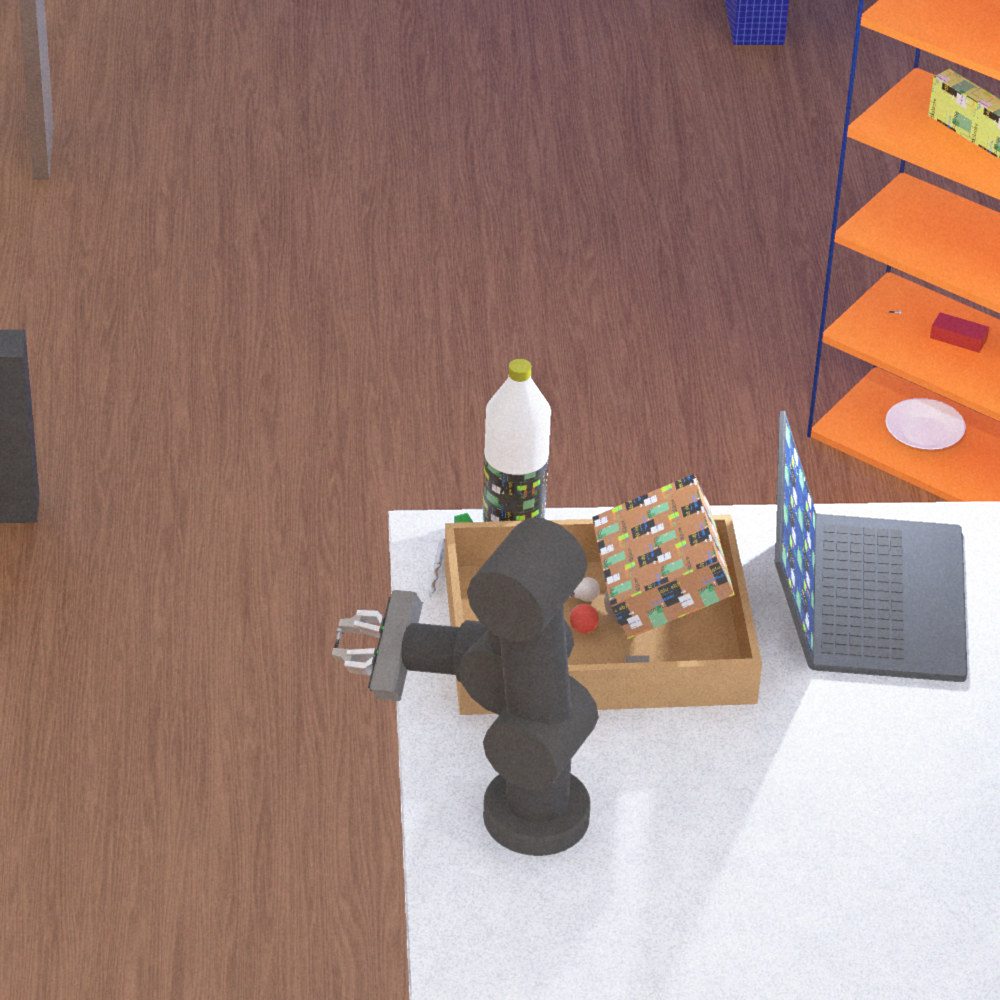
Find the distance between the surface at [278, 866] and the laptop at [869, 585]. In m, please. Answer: Approx. 1.23 metres
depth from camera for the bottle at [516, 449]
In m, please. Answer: Approx. 4.41 metres
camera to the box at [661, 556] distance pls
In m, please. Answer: Approx. 4.31 metres
